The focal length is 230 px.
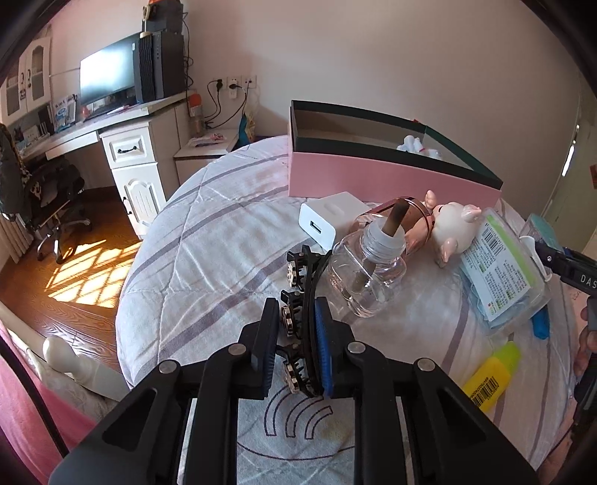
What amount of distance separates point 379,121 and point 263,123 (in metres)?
1.062

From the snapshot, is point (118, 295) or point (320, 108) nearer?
point (320, 108)

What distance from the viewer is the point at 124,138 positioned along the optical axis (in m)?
0.715

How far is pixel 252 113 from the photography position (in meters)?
1.150

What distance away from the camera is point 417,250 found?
158mm

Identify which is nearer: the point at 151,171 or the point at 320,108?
the point at 320,108

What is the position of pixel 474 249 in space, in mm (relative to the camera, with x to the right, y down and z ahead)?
(142, 3, 140)

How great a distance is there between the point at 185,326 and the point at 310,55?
1.395m

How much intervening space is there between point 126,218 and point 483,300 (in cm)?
172.5

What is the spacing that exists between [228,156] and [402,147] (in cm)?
24.0

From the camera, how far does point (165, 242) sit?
0.520 feet

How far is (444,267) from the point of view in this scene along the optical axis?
0.163 m

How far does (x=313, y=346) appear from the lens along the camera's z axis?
3.82 inches

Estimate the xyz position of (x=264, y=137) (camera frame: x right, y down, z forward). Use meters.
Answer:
(-0.173, -0.644, 1.258)

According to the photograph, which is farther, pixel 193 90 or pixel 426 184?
pixel 193 90

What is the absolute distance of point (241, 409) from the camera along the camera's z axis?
8.5 cm

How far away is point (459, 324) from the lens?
12.2 cm

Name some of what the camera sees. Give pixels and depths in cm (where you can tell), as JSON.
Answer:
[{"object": "wooden floor", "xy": [86, 269]}, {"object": "black hair clip", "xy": [303, 298], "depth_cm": 11.9}, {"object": "bedspread", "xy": [209, 238], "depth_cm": 16.3}]
